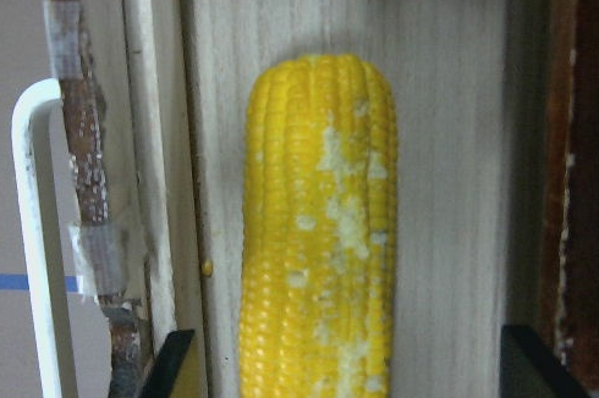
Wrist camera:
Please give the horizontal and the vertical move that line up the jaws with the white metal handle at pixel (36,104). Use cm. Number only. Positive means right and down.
-10.2, -6.7

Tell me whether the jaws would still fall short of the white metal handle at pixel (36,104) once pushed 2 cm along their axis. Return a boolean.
True

